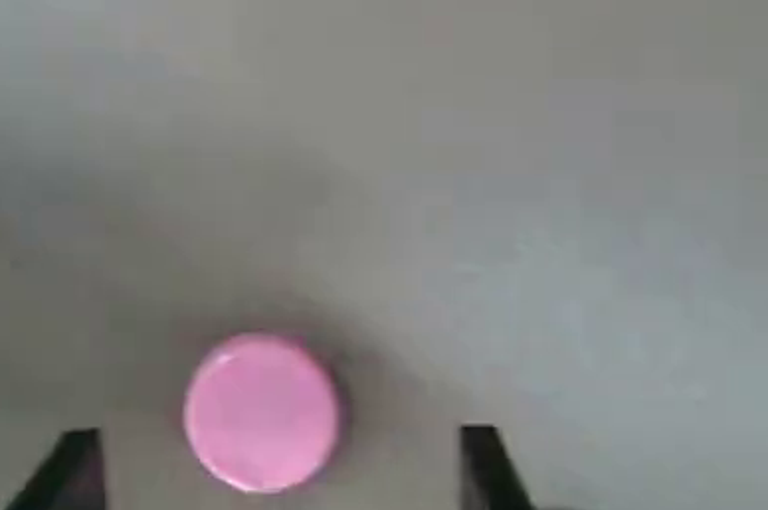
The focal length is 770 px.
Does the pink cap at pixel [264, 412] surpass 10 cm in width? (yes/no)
no
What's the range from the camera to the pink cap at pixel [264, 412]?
Maybe 20.6 cm.
